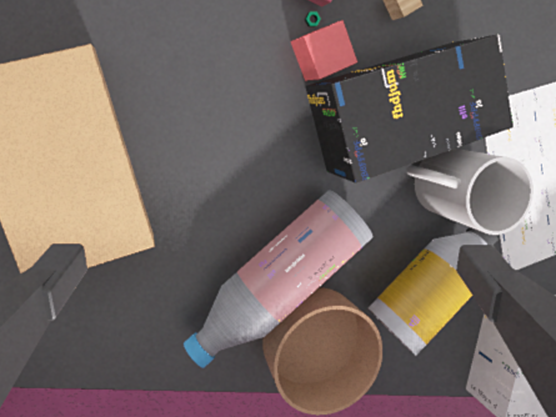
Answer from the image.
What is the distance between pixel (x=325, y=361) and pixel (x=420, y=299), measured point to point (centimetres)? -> 12.9 centimetres
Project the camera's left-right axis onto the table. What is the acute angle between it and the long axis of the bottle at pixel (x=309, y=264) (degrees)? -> 39 degrees
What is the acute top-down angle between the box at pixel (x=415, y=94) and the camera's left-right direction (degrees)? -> 16 degrees
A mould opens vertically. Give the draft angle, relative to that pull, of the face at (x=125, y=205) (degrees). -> 90 degrees
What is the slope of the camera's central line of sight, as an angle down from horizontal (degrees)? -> 69 degrees
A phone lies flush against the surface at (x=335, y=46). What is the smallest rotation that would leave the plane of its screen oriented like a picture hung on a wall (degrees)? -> 90 degrees
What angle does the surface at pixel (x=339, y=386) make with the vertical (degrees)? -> 2 degrees
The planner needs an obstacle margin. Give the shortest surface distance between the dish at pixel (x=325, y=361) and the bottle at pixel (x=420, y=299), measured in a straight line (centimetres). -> 0.8 centimetres
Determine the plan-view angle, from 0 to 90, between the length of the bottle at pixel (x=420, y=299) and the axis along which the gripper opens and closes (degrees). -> 43 degrees
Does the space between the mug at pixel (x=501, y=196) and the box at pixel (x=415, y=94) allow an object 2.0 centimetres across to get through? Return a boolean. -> false
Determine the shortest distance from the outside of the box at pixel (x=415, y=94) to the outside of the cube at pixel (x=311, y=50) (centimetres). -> 0.5 centimetres
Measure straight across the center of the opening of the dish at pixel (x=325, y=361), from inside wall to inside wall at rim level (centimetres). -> 10.8 centimetres
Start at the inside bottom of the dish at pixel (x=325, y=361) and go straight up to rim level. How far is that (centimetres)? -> 4.6 centimetres
